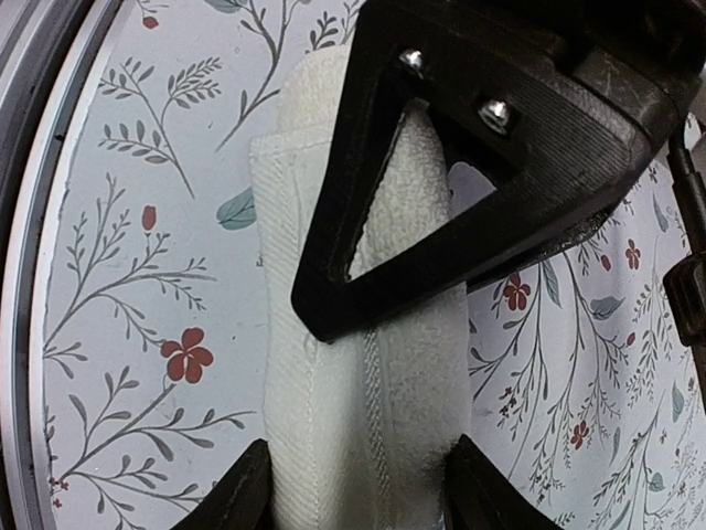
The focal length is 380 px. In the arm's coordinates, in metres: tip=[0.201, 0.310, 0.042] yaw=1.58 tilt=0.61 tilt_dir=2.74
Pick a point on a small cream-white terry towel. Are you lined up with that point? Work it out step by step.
Small cream-white terry towel: pixel (366, 409)
Where the gripper would land if it went straight down: (359, 455)
Gap right in the picture ≈ -0.002 m
Gap up in the picture ≈ 0.017 m
Picture right, in the arm's axes = (cos(yaw), sin(yaw)) = (cos(1.58), sin(1.58)) = (-0.009, 1.000)
Picture up, in the arm's axes = (-sin(yaw), cos(yaw)) = (-1.000, -0.009)
Move = gap right × picture right + gap up × picture up = -0.002 × (-0.009, 1.000) + 0.017 × (-1.000, -0.009) = (-0.017, -0.002) m
Target = tip + move = (0.201, 0.310) + (-0.017, -0.002) = (0.184, 0.308) m
Length of the move = √((-0.017)² + (-0.002)²) = 0.017 m
Lined up (within 0.02 m)? 0.017 < 0.02, so yes
